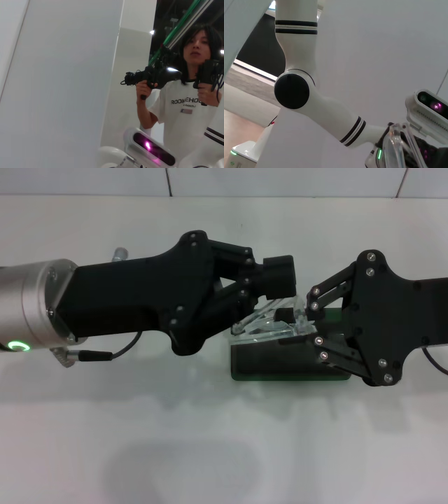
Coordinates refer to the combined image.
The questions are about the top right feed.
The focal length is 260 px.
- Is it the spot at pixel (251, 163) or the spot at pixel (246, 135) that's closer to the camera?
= spot at pixel (251, 163)
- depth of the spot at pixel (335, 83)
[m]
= 0.85
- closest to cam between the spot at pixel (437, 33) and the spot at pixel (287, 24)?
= spot at pixel (287, 24)
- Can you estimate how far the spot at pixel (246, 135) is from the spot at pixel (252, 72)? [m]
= 2.60
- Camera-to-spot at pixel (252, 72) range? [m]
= 5.60
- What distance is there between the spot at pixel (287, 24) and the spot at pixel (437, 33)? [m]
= 0.52
